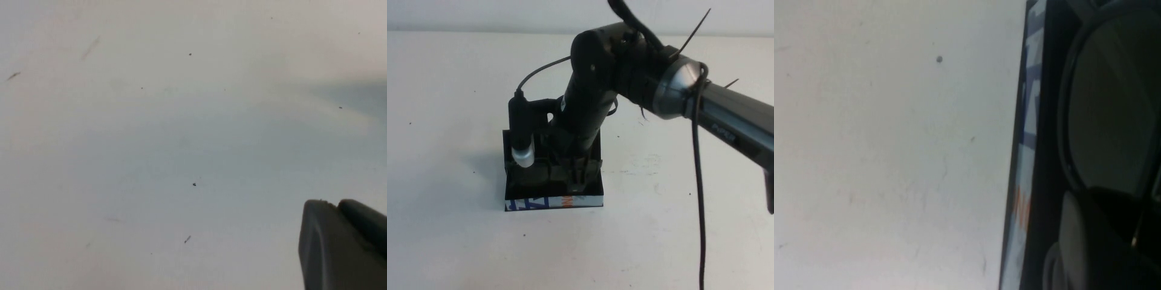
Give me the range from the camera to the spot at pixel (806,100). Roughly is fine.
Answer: around 8 in
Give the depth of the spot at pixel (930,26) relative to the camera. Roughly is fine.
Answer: around 8 in
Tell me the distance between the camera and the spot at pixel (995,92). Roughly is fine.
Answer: around 8 in
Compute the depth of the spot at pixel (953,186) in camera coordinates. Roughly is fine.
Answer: around 8 in
